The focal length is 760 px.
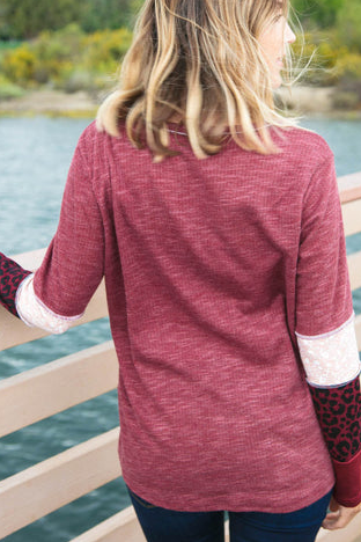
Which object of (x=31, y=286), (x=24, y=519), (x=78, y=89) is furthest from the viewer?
(x=78, y=89)

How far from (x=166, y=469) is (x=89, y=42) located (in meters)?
31.5

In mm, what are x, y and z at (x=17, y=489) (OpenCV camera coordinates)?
(-239, 320, 1109)

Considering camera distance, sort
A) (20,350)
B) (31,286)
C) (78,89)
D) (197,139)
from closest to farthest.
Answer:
(197,139) → (31,286) → (20,350) → (78,89)

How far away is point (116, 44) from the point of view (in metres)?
29.6

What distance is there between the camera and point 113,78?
884mm

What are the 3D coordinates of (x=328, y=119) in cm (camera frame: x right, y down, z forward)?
(567, -580, 2917)

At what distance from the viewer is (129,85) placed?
2.55 ft

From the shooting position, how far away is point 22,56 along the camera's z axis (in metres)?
30.0

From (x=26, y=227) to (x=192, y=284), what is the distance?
1027 cm

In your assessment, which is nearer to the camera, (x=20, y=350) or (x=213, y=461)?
(x=213, y=461)

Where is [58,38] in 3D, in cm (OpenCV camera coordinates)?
(-486, -924, 3010)

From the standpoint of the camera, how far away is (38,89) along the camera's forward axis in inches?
1181

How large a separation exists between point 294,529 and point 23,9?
29820 millimetres

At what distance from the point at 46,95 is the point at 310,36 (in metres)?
29.9

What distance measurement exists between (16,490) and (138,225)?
0.55 m

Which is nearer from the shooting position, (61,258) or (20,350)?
(61,258)

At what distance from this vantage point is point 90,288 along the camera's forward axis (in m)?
0.82

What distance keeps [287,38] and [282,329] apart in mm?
310

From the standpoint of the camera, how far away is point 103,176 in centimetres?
74

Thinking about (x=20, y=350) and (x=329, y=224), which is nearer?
(x=329, y=224)

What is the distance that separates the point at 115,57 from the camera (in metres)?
29.5

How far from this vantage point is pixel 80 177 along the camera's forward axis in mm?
757
